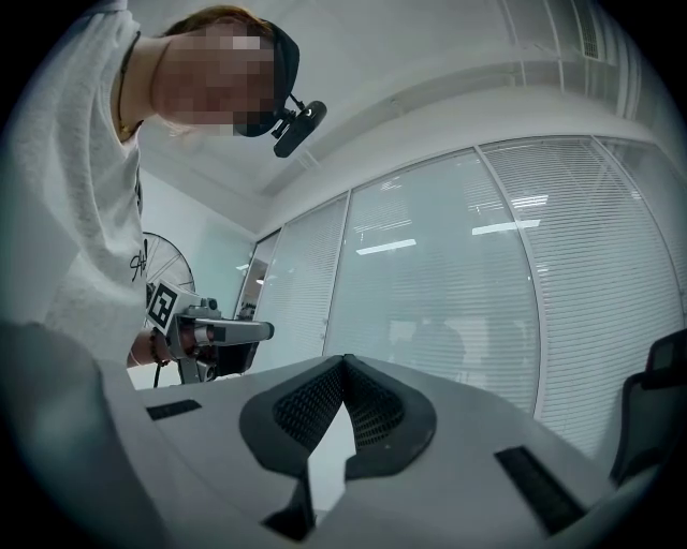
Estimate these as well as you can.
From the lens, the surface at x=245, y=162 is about 85.3 inches away.
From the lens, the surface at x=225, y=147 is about 73.1 inches away.
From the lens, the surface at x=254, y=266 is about 94.4 inches away.
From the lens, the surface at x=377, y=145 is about 57.8 inches away.
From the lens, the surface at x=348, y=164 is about 64.5 inches away.
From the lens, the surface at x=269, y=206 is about 112.2 inches away.
